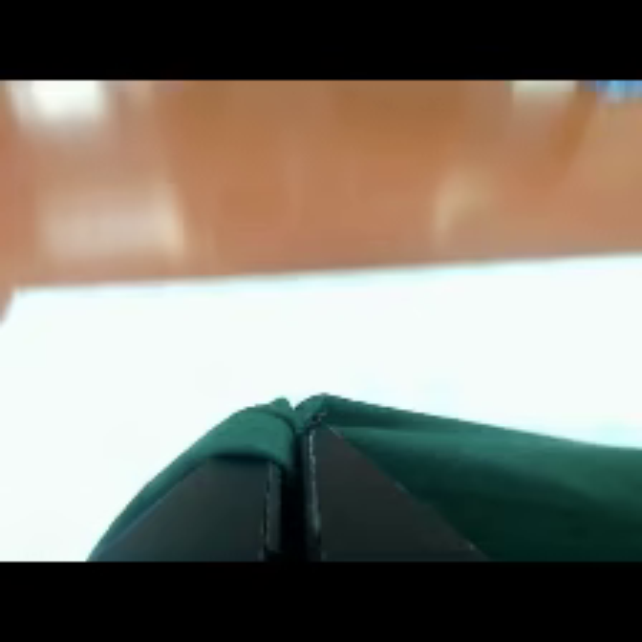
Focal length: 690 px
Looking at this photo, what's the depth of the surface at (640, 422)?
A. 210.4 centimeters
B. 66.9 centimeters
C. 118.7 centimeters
B. 66.9 centimeters

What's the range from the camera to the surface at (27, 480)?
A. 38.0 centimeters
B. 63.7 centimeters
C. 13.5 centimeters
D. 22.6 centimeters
B. 63.7 centimeters

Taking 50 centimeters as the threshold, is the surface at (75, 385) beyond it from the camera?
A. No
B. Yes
B. Yes

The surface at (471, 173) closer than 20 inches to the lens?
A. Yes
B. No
B. No

